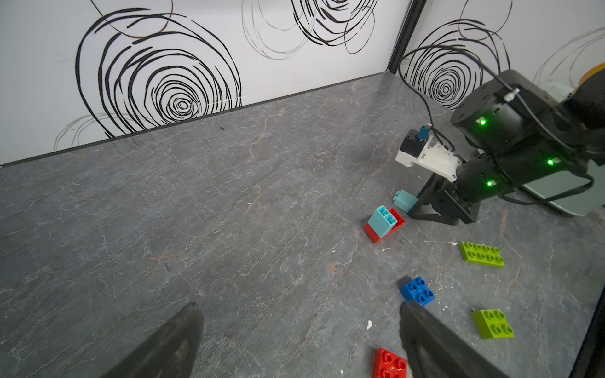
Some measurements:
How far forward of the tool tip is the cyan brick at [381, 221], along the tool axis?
approximately 20.8 cm
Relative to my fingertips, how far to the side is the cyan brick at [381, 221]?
right 12.5 cm
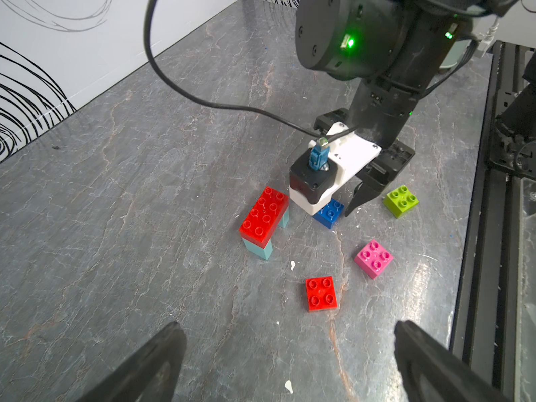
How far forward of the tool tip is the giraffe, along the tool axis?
approximately 16.5 cm
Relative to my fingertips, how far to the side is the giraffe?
left 2.9 cm
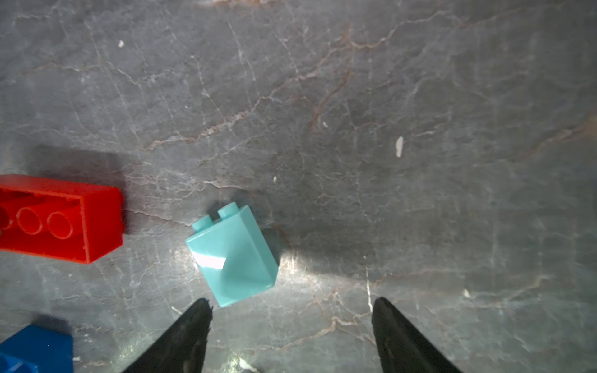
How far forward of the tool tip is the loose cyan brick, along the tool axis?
approximately 1.4 cm
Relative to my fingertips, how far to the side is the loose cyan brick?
left 3.0 cm
